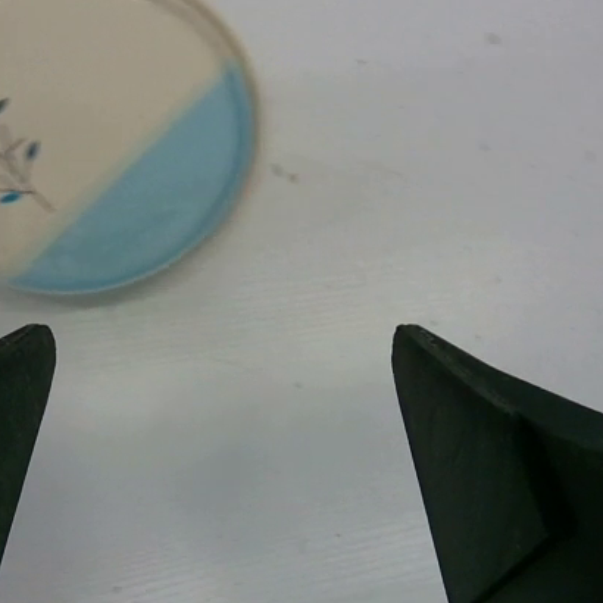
Operator: Compared with the light-blue segment, which side is the plate at (74, 134) on in the image, left or right?
Robot: Left.
Operator: Hey, if I nudge the gripper 0.3 m forward, are the fingertips going to end up past the light-blue segment?
Robot: Yes.
